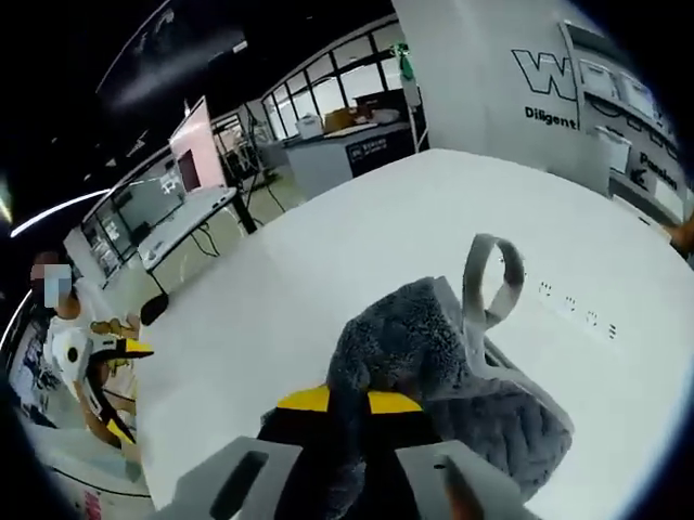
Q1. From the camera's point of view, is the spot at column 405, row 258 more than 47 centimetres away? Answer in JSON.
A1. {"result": false}

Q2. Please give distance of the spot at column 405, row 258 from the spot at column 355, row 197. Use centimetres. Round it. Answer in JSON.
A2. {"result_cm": 25}

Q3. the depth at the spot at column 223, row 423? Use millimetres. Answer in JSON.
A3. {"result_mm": 171}

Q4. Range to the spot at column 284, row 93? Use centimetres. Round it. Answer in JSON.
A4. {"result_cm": 415}

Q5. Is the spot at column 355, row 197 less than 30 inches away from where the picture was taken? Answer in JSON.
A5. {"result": true}

